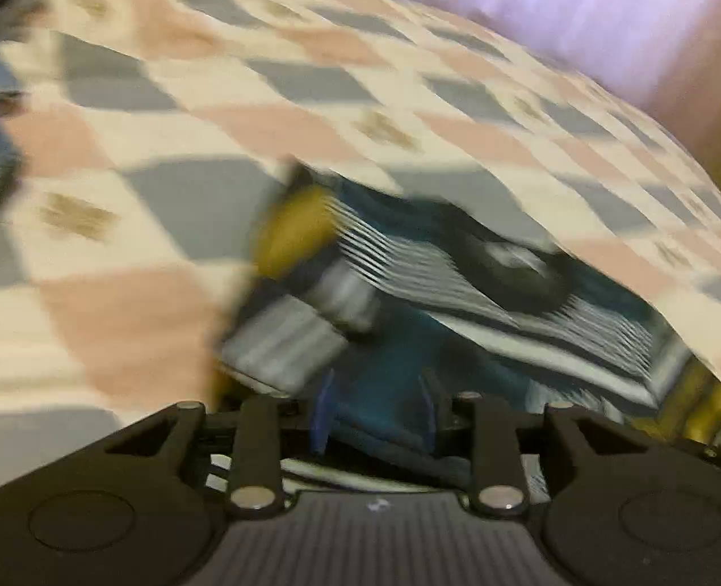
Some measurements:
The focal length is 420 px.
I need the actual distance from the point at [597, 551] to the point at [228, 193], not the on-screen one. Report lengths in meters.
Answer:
0.376 metres
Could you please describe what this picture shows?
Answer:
A dark, striped long-sleeved top lies partly folded on a bed with a diamond-patterned cover, with a black gripper in the foreground.
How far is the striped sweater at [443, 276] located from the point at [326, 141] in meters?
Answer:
0.202 metres
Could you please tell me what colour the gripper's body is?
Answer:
Black
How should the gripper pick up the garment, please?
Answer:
Gently pinch a fold of fabric.
